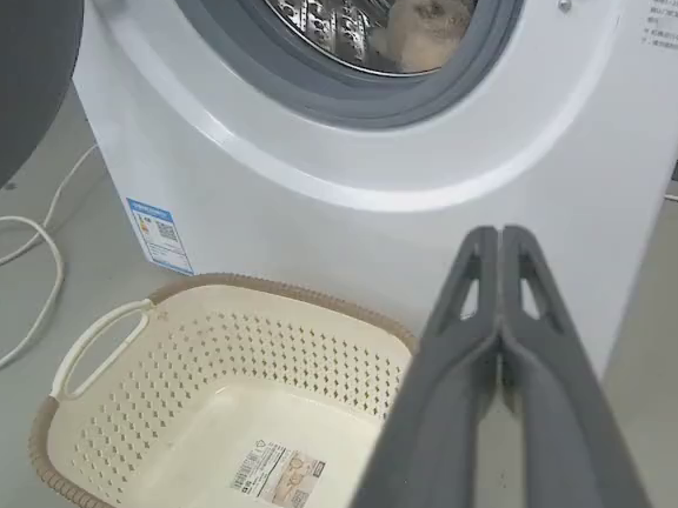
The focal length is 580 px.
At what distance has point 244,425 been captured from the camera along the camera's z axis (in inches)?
26.94

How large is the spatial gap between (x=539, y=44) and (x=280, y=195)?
1.046 feet

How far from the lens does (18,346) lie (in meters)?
0.81

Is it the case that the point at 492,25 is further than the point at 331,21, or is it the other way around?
the point at 331,21

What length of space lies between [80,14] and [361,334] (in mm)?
385

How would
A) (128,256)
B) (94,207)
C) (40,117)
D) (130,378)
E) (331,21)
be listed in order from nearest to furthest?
(40,117), (130,378), (331,21), (128,256), (94,207)

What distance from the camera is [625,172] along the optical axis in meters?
0.39

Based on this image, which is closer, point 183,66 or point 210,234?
point 183,66

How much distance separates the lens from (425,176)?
521 millimetres

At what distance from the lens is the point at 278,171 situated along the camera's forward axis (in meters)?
0.61

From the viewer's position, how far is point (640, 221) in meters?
0.41

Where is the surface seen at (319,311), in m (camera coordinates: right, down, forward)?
(-0.018, 0.057, 0.614)

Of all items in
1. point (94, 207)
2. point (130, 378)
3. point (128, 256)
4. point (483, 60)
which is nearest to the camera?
point (483, 60)

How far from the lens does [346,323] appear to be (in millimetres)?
605

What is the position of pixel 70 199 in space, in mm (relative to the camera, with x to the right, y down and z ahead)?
(-422, -91, 1043)

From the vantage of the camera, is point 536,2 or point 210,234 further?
point 210,234

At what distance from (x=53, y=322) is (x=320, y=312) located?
1.342ft

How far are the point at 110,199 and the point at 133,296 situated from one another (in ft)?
0.79

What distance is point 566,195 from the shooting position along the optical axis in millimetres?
432

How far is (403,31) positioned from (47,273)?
60.0cm

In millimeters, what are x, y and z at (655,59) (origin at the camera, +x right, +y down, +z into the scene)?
(200, -126, 329)

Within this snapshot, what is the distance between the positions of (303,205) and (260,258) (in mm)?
126

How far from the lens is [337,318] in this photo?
606 millimetres
